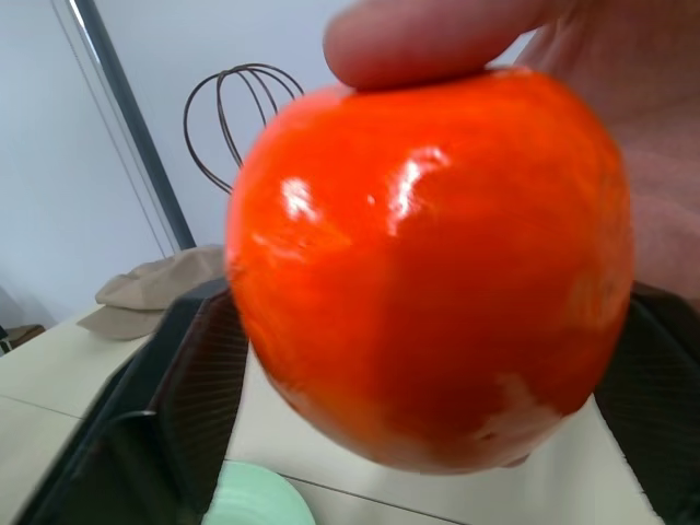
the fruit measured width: 6.1 cm
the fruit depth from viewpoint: 5.3 cm
